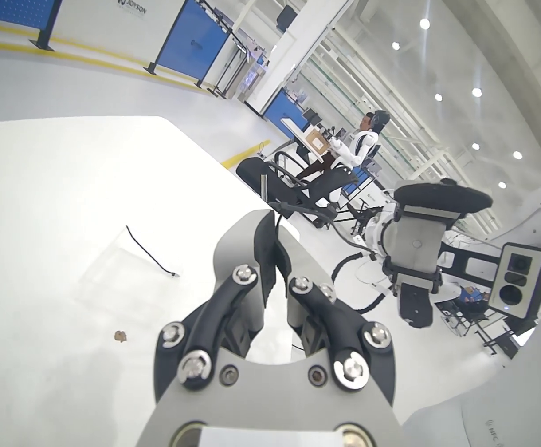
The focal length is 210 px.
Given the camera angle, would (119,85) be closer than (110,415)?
No

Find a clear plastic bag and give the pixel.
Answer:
(112,267)

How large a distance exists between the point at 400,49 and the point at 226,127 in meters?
4.16

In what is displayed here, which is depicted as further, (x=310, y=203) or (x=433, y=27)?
(x=433, y=27)

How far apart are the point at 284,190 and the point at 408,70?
17.237 ft

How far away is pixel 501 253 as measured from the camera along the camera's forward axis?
0.593 feet

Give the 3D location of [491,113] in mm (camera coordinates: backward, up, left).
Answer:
(-3832, 2227, -4436)

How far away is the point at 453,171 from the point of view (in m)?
4.99

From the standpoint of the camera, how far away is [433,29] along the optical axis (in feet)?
11.43

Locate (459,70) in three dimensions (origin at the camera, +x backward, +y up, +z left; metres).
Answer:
(-3.748, 2.994, -3.667)

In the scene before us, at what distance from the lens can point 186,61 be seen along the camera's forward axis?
3.16m

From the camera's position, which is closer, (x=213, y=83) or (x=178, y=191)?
(x=178, y=191)

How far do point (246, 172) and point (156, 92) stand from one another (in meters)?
2.21

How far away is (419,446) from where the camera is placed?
29.8 cm

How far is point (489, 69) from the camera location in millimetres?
3301

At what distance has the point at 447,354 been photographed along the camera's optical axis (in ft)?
9.43

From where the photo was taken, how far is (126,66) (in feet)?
7.57

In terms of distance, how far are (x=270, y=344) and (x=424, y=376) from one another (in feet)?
9.79
